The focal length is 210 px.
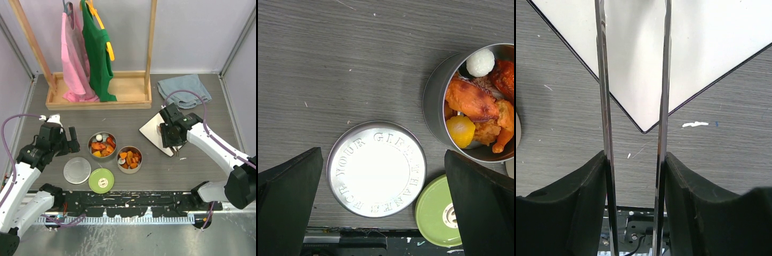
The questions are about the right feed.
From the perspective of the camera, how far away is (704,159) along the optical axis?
27.9cm

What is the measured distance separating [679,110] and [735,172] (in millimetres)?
131

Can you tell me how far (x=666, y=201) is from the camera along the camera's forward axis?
0.120 meters

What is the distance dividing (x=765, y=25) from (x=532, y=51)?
218 millimetres

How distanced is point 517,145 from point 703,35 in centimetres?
23.1

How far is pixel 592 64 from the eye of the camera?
194 millimetres

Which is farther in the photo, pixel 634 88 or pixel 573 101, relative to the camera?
pixel 573 101

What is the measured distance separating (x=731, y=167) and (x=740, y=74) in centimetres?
12.9

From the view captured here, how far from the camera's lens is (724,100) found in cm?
23.9

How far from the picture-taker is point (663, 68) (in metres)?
0.201

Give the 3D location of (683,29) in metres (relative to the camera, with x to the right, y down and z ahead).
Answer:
(0.035, -0.088, 0.188)

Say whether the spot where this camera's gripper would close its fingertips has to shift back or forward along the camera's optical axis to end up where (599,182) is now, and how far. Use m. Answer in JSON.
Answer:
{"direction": "back", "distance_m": 0.042}

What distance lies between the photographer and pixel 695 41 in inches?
7.60

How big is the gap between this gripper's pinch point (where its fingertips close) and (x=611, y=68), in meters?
0.093

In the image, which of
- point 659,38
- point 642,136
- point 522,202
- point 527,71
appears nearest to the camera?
point 522,202

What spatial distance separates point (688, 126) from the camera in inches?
9.95

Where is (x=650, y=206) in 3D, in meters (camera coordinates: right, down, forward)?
(0.009, 0.119, 0.318)

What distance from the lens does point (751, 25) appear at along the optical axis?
0.188m

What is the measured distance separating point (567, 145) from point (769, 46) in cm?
24.0

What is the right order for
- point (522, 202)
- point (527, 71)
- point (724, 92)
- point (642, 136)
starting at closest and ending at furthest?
1. point (522, 202)
2. point (527, 71)
3. point (724, 92)
4. point (642, 136)

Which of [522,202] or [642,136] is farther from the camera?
[642,136]

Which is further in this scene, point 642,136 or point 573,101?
point 642,136

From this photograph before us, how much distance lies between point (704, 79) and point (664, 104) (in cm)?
4.6

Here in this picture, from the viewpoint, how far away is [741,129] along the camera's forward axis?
0.259 meters

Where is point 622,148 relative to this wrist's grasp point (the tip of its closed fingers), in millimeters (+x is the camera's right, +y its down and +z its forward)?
(-21, 6, 114)

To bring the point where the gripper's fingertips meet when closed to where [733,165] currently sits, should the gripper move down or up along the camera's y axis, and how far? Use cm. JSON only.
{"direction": "down", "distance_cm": 3.2}

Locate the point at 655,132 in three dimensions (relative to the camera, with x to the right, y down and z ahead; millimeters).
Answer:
(14, 5, 254)
